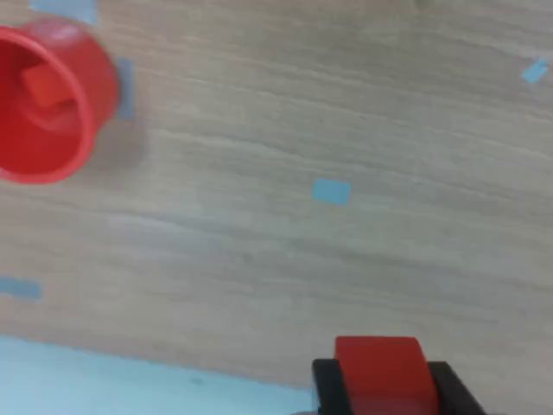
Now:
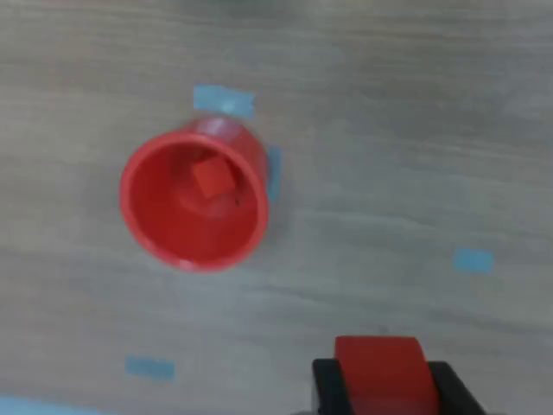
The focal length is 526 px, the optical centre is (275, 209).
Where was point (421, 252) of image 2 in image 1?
[280, 181]
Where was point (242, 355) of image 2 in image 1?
[107, 279]
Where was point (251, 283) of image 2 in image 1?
[112, 205]
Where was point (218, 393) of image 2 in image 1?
[86, 317]
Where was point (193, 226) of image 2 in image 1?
[35, 140]
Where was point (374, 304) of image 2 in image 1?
[237, 232]
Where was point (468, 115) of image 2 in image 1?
[323, 36]
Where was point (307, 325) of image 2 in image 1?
[171, 251]
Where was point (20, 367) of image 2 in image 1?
out of view
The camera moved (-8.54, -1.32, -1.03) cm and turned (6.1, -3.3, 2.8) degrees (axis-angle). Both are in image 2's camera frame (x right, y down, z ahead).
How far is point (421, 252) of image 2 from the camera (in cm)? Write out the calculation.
Same point in image 1: (280, 181)
Lens distortion: small
With the camera's turn undone = (280, 181) rotated by (-6.1, 3.3, -2.8) degrees = (310, 236)
Shift in x = 310 - 421 = -111 px
Pixels from centre = 310 - 275 = 35 px
Depth = (focal length * move right - pixels from centre * move ahead) / shift = (526 * (-8.54) - 35 * (-1.03)) / (-111) = (-4492.04 - (-36.05)) / (-111) = -4455.99 / (-111) = 40.1 cm
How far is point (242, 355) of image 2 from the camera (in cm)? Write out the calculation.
Same point in image 1: (107, 279)
Lens distortion: small
With the camera's turn undone = (107, 279) rotated by (-6.1, 3.3, -2.8) degrees = (142, 343)
Shift in x = 142 - 242 = -100 px
Pixels from centre = 142 - 275 = -133 px
Depth = (focal length * move right - pixels from centre * move ahead) / shift = (526 * (-8.54) - (-133) * (-1.03)) / (-100) = (-4492.04 - 136.99) / (-100) = -4629.03 / (-100) = 46.3 cm
